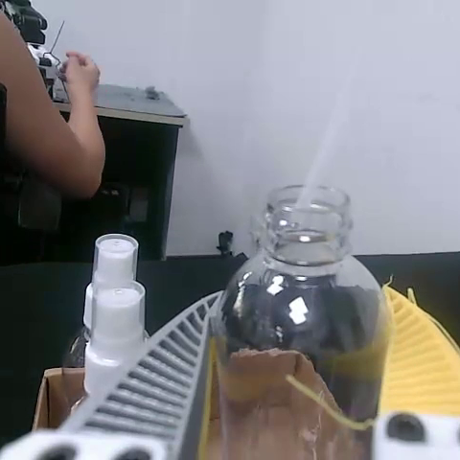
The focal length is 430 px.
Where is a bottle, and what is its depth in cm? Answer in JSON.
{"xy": [303, 313], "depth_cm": 10.4}
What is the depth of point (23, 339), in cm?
32.9
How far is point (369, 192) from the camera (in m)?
1.13
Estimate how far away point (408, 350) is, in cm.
10.4
